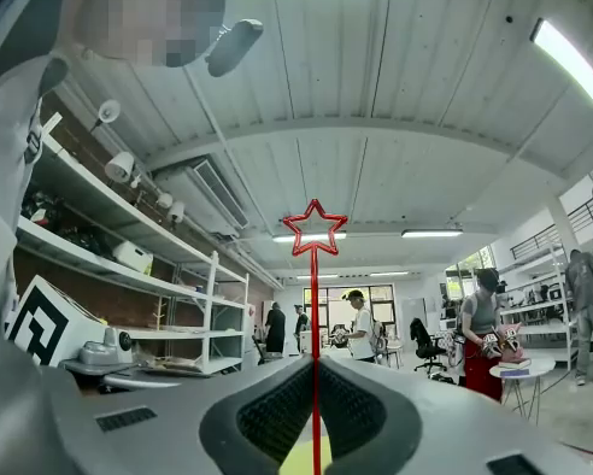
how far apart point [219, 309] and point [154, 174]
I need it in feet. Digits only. 7.8
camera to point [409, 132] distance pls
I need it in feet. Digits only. 5.1
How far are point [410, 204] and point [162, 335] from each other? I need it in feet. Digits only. 12.5
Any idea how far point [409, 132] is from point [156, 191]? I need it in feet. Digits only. 9.8
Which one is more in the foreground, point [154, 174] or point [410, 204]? point [154, 174]
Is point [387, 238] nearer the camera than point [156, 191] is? No.
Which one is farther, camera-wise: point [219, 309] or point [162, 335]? point [219, 309]
